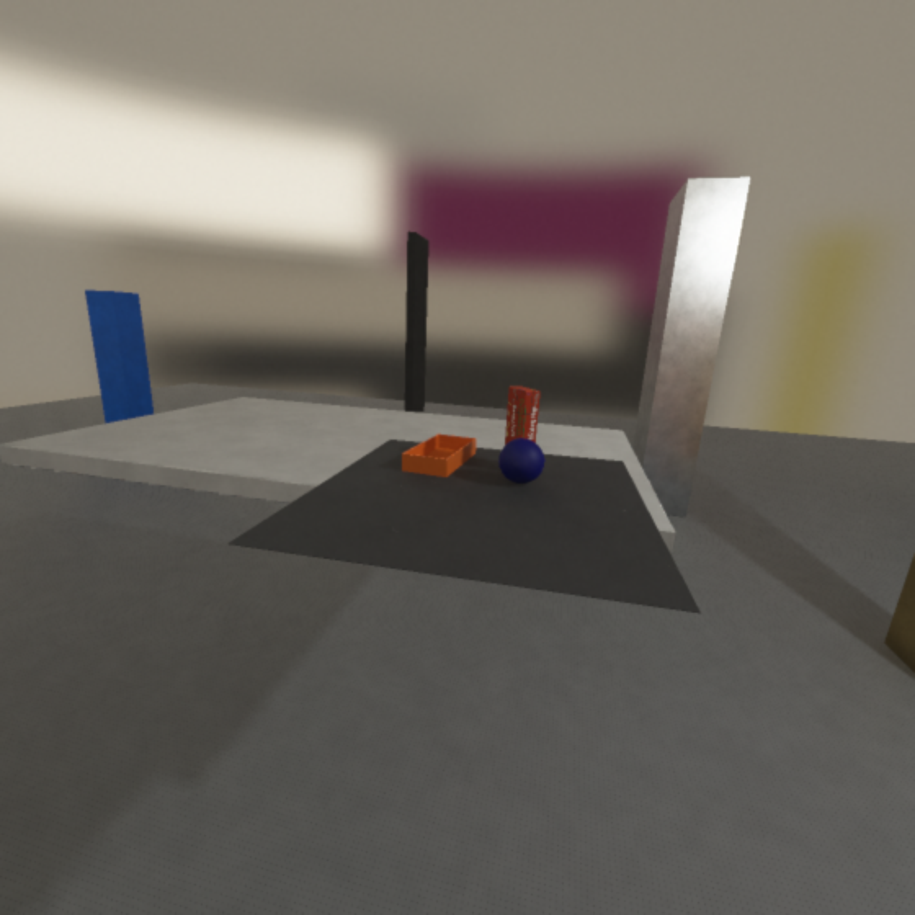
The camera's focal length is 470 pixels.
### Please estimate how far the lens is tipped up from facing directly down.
75°

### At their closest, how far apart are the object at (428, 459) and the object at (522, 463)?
6.2 cm

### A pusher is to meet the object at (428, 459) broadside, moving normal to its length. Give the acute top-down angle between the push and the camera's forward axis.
72°

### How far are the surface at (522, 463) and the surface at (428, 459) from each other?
12.2 cm

